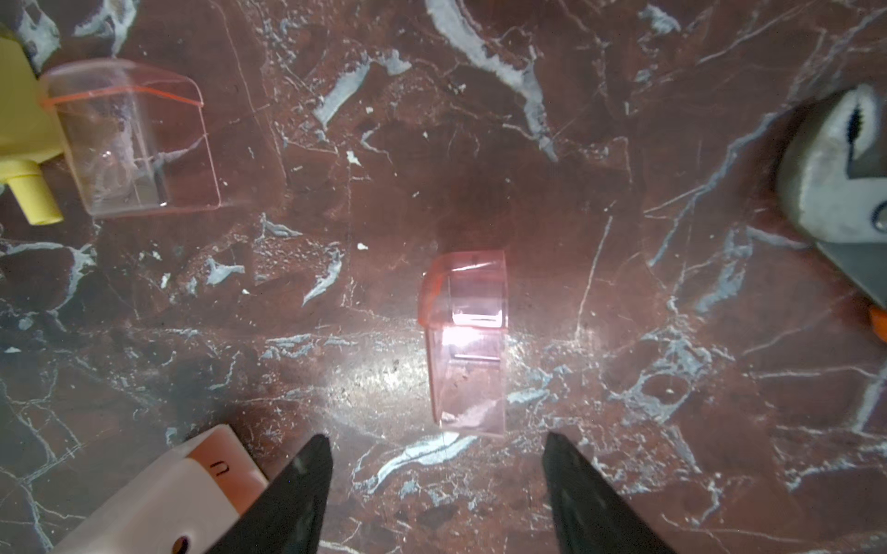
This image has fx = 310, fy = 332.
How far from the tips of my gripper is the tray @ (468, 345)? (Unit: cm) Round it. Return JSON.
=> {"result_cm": 7}
